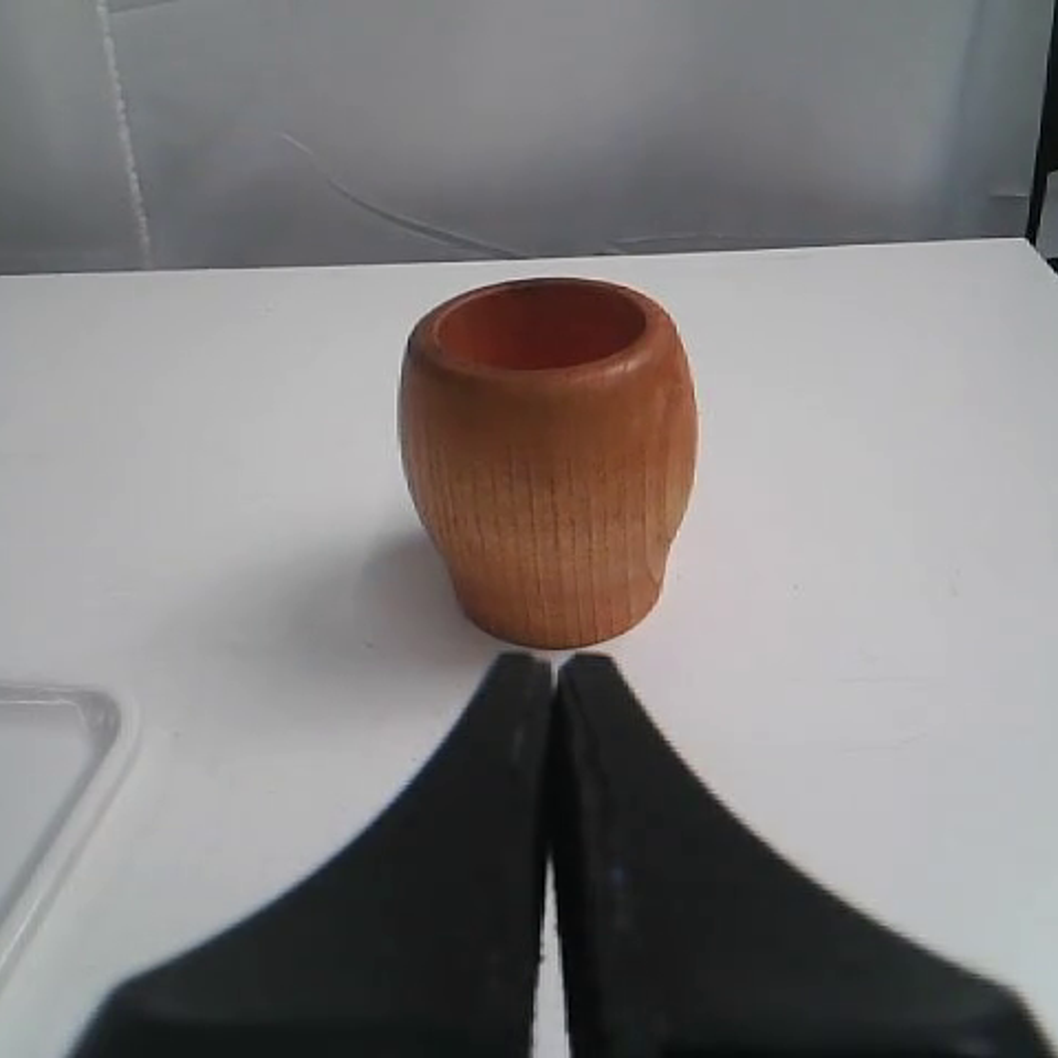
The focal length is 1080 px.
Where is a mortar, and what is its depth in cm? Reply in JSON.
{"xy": [552, 461], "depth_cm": 34.1}
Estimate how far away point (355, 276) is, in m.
0.690
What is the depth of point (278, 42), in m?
0.703
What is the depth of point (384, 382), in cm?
57.1
